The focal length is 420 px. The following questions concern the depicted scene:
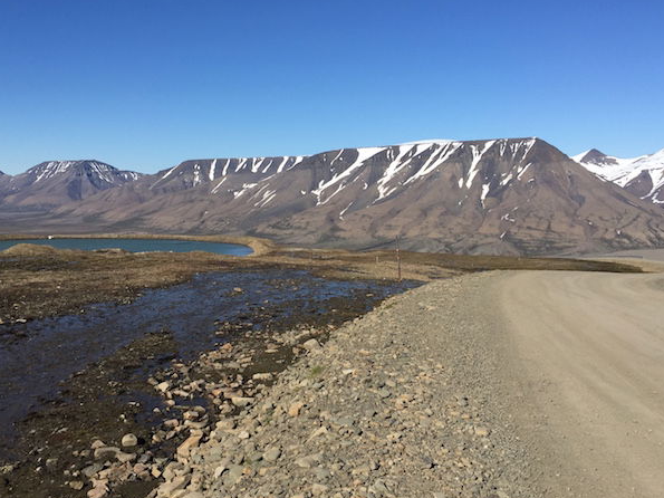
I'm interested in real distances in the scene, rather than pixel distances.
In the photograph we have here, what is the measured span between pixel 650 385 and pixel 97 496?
14475mm

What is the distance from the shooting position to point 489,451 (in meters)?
8.99

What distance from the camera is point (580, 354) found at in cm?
1527

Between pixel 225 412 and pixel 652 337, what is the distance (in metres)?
16.6

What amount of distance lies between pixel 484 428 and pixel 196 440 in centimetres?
714

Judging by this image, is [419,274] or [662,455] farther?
[419,274]

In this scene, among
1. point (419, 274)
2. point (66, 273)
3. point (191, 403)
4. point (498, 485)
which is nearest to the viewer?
point (498, 485)

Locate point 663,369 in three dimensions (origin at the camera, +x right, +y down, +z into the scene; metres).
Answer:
(10.31, 3.74, 13.82)

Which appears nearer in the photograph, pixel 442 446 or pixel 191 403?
pixel 442 446

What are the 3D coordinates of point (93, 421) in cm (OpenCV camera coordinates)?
(-705, 509, 1220)

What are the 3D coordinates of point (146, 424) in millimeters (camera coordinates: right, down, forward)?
(-5382, 5097, 12082)

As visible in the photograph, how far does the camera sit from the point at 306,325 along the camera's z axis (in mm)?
23903

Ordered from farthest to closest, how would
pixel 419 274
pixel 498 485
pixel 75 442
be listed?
1. pixel 419 274
2. pixel 75 442
3. pixel 498 485

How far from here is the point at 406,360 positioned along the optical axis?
15.0m

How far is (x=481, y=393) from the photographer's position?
1196 cm

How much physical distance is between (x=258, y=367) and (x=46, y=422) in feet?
23.8

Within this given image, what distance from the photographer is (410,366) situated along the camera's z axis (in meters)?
14.3

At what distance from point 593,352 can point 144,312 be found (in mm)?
23543

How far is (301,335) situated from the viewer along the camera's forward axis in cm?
2174

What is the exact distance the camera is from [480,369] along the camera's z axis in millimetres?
13954

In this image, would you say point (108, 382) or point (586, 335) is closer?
point (108, 382)

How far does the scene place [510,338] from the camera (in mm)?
17544

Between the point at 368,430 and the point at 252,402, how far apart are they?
194 inches
